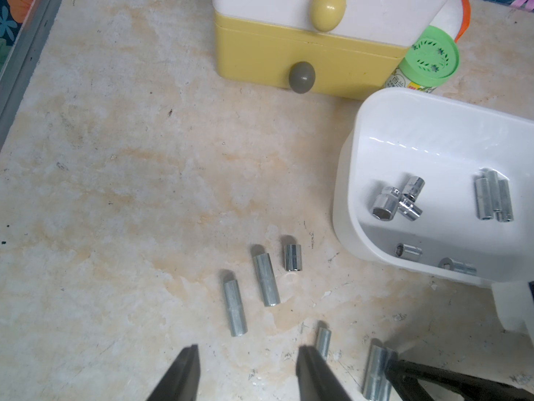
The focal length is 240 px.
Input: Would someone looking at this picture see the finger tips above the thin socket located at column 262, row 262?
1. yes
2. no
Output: 2. no
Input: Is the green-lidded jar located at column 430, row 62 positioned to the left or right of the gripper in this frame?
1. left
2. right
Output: 2. right
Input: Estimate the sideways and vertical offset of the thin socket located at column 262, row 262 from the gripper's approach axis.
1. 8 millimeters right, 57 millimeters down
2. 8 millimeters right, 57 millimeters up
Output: 1. 8 millimeters right, 57 millimeters down
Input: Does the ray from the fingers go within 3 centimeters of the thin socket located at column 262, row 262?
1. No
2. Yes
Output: 1. No
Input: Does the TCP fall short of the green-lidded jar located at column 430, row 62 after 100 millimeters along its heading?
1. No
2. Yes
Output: 2. Yes
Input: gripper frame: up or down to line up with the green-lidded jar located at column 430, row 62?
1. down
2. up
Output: 2. up
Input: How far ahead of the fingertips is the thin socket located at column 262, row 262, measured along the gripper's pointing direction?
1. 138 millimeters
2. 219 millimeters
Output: 1. 138 millimeters
